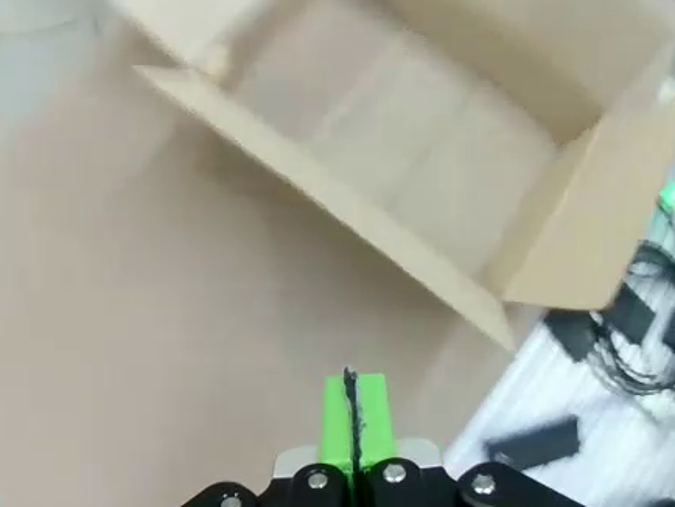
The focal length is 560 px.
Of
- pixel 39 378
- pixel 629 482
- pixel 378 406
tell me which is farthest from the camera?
pixel 629 482

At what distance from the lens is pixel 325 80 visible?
609mm

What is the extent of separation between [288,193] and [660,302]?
2.043ft

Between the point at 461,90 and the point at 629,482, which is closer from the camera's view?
the point at 461,90

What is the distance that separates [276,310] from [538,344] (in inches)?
16.04

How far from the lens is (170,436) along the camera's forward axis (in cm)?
52.7

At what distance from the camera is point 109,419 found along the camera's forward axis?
51.9 cm

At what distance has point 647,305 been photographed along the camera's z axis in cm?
78.7

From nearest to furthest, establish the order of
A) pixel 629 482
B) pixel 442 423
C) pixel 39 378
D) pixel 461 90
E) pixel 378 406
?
1. pixel 378 406
2. pixel 39 378
3. pixel 442 423
4. pixel 461 90
5. pixel 629 482

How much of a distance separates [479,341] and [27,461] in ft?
1.639

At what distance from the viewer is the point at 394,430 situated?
566 mm

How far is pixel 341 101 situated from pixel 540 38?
0.228 m

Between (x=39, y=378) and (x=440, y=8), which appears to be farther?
(x=440, y=8)

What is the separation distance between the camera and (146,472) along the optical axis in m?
0.518

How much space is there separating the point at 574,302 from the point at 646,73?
10.24 inches

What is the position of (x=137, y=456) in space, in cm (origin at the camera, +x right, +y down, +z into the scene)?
(-19.9, 20.6, 51.9)

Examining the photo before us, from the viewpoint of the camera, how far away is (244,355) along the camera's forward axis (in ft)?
1.807

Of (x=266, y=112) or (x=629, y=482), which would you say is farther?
(x=629, y=482)

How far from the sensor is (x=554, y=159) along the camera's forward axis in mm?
635

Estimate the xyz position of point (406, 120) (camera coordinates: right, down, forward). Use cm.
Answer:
(7.8, -14.8, 61.6)

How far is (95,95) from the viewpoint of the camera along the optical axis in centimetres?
56.4

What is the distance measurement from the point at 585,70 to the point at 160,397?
54.7cm

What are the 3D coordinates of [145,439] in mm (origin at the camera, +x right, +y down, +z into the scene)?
(-191, 188, 523)
